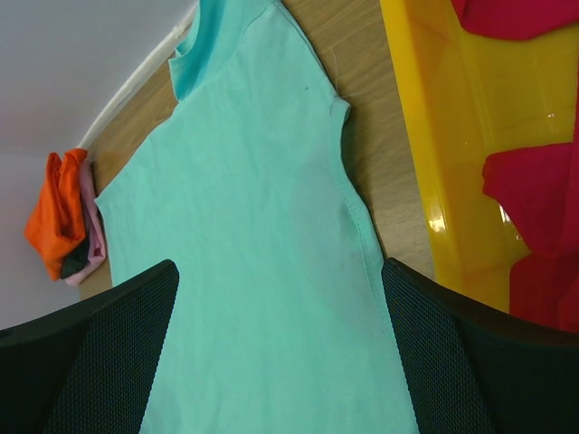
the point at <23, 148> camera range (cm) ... 81.7
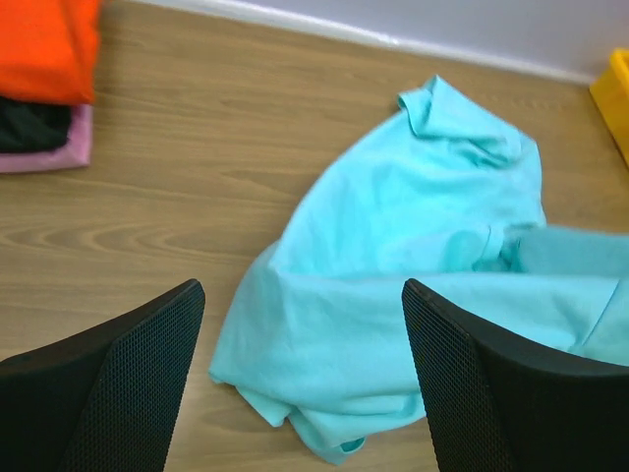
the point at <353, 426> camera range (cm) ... 27.3
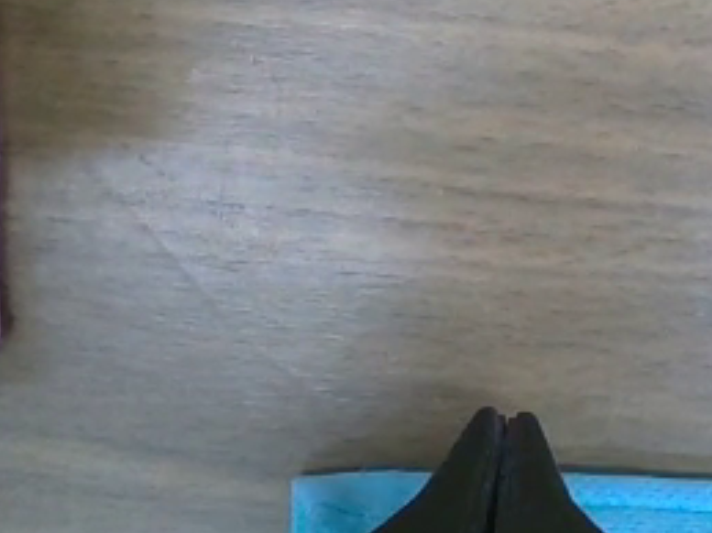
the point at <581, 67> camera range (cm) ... 15.2
